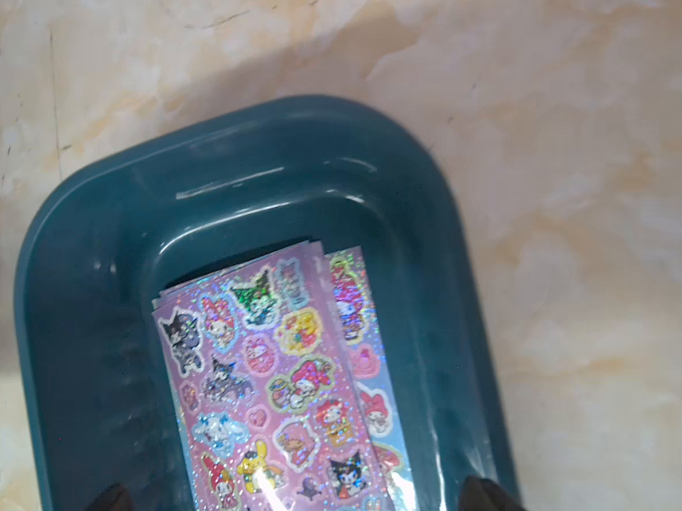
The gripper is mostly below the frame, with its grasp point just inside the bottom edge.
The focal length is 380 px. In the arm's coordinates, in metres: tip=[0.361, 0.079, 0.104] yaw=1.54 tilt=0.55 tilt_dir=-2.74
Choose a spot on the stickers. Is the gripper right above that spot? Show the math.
Stickers: pixel (287, 417)
Spot straight below the gripper: (345, 411)
Offset right in the image ≈ -0.026 m
Offset up in the image ≈ -0.004 m
Image right, in the arm's axes = (cos(yaw), sin(yaw)) = (cos(1.54), sin(1.54)) = (0.031, 1.000)
Image up, in the arm's axes = (-sin(yaw), cos(yaw)) = (-1.000, 0.031)
Move = offset right × image right + offset up × image up = -0.026 × (0.031, 1.000) + (-0.004) × (-1.000, 0.031) = (0.003, -0.026) m
New position = tip + move = (0.361, 0.079) + (0.003, -0.026) = (0.364, 0.053) m
Length of the move = √(0.003² + (-0.026)²) = 0.026 m
Lined up (within 0.02 m)? 0.026 ≥ 0.02, so no
